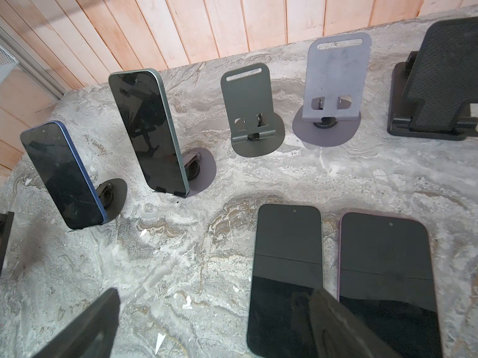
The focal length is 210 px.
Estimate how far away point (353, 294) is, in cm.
19.7
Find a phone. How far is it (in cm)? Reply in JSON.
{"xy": [136, 86], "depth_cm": 21.7}
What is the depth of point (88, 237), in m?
0.350
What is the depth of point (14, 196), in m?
0.484
